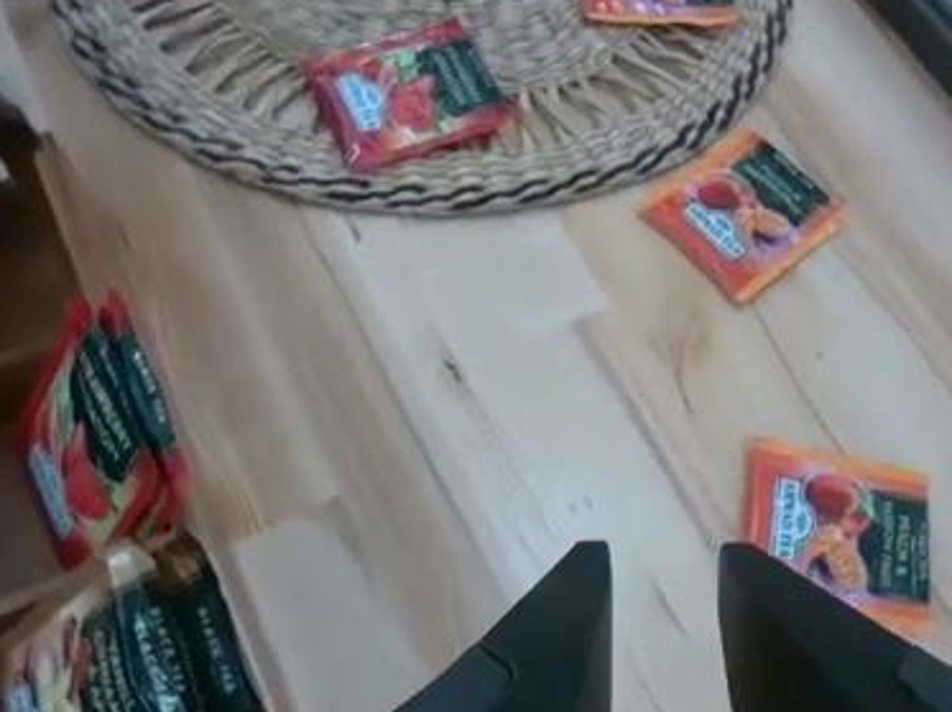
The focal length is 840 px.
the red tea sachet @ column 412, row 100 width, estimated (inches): 2.9
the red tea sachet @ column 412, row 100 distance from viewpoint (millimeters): 359
